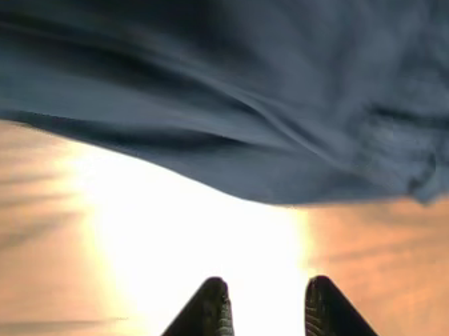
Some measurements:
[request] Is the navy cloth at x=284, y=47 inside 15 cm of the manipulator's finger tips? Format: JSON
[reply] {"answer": true}
